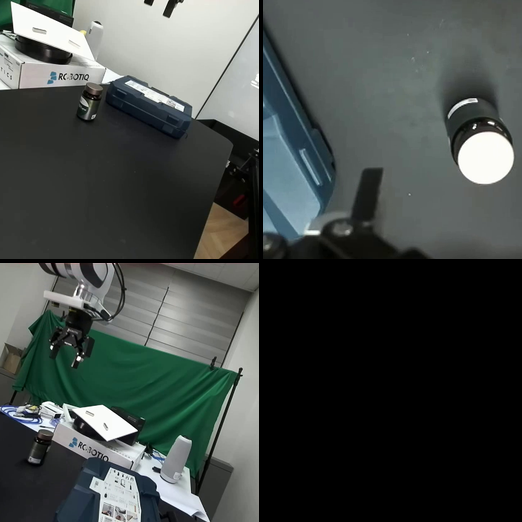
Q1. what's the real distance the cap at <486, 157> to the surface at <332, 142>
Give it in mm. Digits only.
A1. 206

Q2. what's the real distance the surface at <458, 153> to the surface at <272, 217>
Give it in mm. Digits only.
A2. 214

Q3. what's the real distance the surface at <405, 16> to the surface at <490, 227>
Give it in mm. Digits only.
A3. 289

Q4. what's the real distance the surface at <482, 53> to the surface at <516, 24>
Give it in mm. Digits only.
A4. 49

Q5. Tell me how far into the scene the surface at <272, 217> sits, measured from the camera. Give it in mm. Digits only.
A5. 498

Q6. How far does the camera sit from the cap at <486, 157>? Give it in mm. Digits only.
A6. 429

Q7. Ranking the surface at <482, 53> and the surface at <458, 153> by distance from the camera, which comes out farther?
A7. surface at <482, 53>

